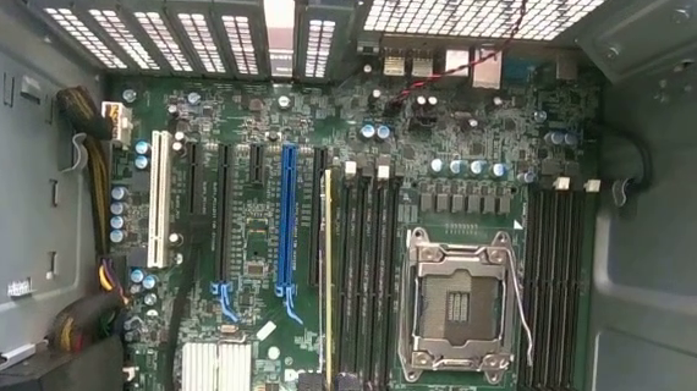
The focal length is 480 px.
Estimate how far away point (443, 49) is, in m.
0.293
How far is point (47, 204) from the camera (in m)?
0.249
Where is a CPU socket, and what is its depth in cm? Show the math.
Pixel: (456, 323)
Edge pixels: (455, 370), (458, 244)
Apparent size = √((458 - 455)² + (370 - 244)²) = 126 px
Actual size ≈ 8.3 cm
Distance = focal length × actual size / apparent size = 480 × 8.3 / 126 = 31.6 cm
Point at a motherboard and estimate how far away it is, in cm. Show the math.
Pixel: (383, 237)
Edge pixels: (114, 253), (589, 256)
Apparent size = √((589 - 114)² + (256 - 253)²) = 475 px
Actual size ≈ 31.5 cm
Distance = focal length × actual size / apparent size = 480 × 31.5 / 475 = 31.8 cm
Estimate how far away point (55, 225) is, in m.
0.258
